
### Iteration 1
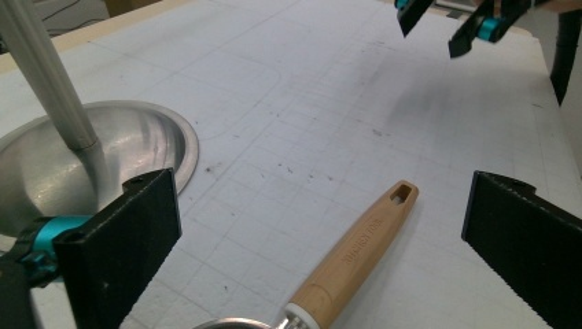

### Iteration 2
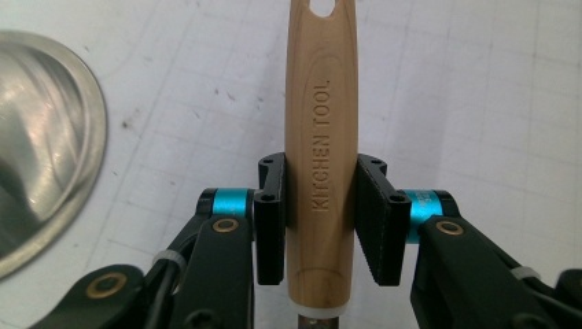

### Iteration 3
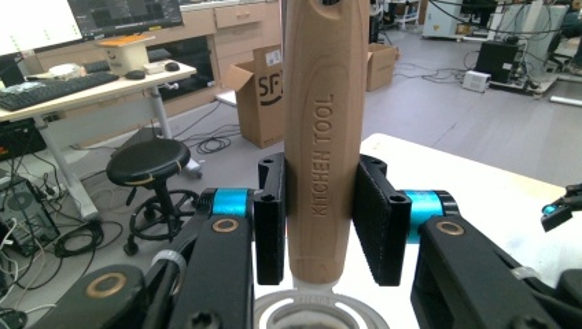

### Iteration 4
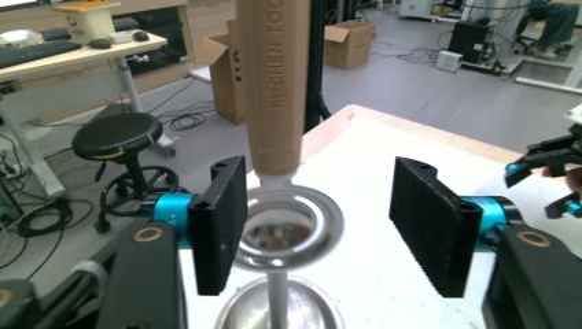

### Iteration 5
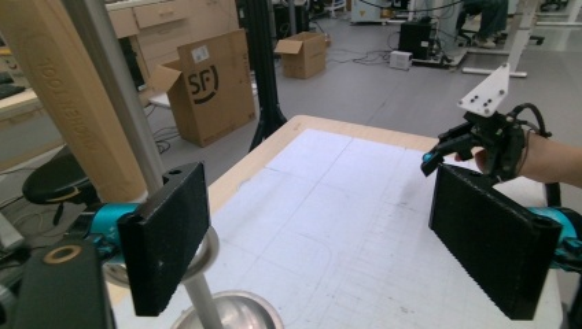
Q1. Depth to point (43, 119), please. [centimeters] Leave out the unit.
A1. 167.7

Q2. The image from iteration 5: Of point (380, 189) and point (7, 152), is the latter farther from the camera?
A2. yes

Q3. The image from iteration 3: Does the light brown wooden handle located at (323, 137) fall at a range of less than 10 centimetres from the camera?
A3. yes

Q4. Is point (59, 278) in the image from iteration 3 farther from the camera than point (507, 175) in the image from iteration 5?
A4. yes

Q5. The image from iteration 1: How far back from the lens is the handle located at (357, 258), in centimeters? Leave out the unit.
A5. 15.7

